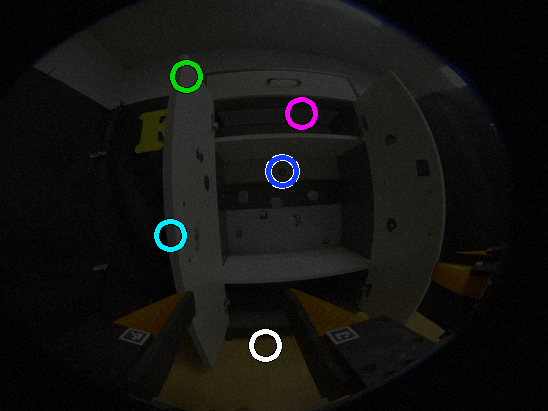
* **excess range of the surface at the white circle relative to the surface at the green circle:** 270 millimeters
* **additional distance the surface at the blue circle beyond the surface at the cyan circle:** 550 millimeters
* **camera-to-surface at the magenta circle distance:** 622 millimeters
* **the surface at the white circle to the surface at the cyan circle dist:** 649 millimeters
